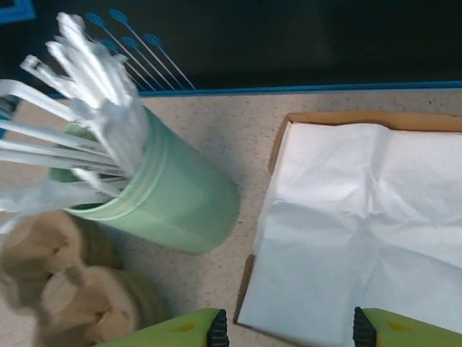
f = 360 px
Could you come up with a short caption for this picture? Cup of wrapped utensils beside a lined tray
find the forward offset of the point at pixel (391, 226) from the fingertips along the gripper's axis
Measure in centimeters. Roughly is fine. Don't use digits. Nineteen centimetres
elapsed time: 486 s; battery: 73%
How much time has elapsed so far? So far, 486 s have elapsed.
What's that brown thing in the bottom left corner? A molded cardboard drink carrier
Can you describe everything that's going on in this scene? A green cup full of thin, white-wrapped items stands on a speckled countertop, next to a shallow brown cardboard tray lined with creased white paper. A molded brown cardboard carrier sits at the lower left, and a dark surface with blue trim runs along the top. Two green gripper fingers with dark tips reach in from the bottom edge.
